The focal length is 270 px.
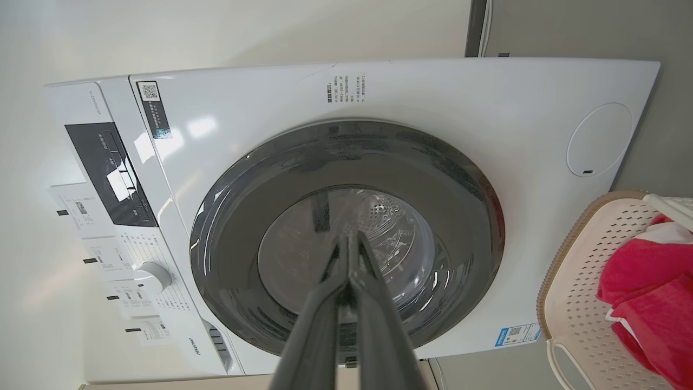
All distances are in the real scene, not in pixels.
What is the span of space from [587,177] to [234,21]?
68.5 cm

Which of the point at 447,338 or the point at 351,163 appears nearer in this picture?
the point at 351,163

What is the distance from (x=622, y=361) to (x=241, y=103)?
64.3 centimetres

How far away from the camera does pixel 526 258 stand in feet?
1.50

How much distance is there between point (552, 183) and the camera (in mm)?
384

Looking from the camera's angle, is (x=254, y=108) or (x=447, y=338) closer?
(x=254, y=108)

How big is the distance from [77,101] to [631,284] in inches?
29.86

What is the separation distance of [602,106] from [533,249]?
0.24 metres

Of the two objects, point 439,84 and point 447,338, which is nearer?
point 439,84

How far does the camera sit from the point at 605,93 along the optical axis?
323 millimetres

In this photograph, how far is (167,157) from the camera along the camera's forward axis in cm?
34.4

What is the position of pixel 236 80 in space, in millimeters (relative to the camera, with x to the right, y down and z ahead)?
(-127, -131, 306)

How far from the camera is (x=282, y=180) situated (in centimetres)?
33.6

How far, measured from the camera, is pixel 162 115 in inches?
12.48

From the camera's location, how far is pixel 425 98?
32.0 centimetres

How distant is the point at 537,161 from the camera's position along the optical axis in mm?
366

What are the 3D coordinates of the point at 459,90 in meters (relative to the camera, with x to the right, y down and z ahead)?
(0.136, -0.124, 0.316)

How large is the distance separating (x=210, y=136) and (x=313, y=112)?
0.438ft

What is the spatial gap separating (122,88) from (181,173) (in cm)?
11.7

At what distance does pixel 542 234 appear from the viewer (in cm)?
43.0

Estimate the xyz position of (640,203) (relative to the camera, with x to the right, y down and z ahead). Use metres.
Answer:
(0.359, 0.012, 0.306)
